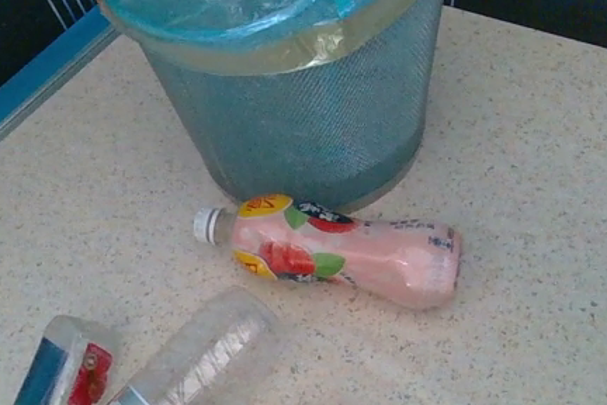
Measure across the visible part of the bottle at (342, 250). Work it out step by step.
True size ≈ 20.5 cm
Endpoints: (193, 223), (458, 271)
Size in the image = √((458 − 193)² + (271 − 223)²) = 269 px
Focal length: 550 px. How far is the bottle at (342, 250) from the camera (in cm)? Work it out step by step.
Distance from the camera = focal length × true size ÷ size in the image = 550 × 20.5 ÷ 269 = 41.9 cm
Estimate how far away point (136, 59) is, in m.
0.68
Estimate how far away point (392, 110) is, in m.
0.39
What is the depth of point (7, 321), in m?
0.51
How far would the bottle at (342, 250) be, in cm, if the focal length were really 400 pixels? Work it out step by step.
Distance from the camera = focal length × true size ÷ size in the image = 400 × 20.5 ÷ 269 = 30.5 cm
